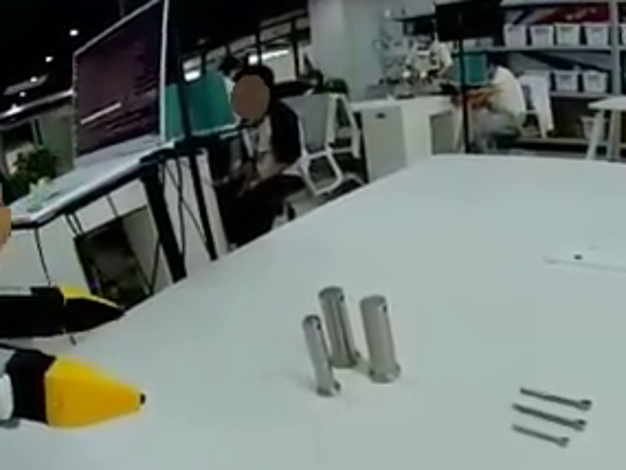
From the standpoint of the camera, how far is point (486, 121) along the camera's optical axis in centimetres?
397.7

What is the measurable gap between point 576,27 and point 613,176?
180.45 inches

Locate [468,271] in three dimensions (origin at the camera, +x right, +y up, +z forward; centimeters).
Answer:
(17.2, -3.9, 49.3)

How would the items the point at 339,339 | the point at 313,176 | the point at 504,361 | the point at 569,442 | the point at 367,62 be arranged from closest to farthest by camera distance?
1. the point at 569,442
2. the point at 504,361
3. the point at 339,339
4. the point at 313,176
5. the point at 367,62

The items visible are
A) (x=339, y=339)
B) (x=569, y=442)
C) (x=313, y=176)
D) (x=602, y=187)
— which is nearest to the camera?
(x=569, y=442)

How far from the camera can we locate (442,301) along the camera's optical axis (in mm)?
440

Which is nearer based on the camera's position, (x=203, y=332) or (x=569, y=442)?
(x=569, y=442)

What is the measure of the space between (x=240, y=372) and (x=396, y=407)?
0.491 ft

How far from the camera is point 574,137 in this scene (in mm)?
4336

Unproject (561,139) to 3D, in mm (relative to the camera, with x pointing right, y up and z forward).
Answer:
(2410, 1021, 4104)

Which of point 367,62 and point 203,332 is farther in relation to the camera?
point 367,62

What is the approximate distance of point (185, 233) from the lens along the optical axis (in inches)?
87.86

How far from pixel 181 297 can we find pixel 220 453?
311 mm

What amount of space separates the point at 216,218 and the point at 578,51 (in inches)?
168.67

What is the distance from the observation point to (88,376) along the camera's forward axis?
187 millimetres

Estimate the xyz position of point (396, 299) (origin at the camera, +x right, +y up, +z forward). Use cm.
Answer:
(8.4, -6.6, 46.4)

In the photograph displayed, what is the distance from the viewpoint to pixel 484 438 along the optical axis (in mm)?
258

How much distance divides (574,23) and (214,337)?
5.445m

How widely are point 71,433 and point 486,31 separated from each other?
3986mm

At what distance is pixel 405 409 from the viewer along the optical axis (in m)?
0.303

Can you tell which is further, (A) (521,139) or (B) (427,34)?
(B) (427,34)

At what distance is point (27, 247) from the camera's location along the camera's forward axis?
1750 mm

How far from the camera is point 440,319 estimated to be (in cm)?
40.9
